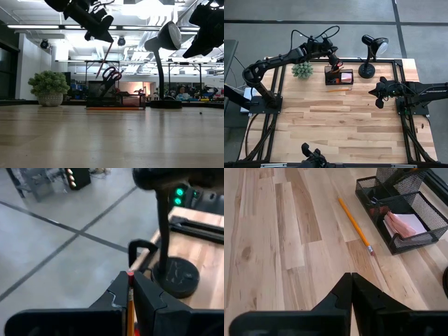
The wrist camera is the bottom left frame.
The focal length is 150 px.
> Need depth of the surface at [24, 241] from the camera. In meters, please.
about 2.211 m
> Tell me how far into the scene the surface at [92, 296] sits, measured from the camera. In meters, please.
about 1.403 m
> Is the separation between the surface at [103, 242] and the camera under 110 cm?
nope
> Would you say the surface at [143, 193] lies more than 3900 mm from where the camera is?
nope
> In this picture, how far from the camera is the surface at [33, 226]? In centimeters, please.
about 246.6 cm
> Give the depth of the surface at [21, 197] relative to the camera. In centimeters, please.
about 336.4 cm
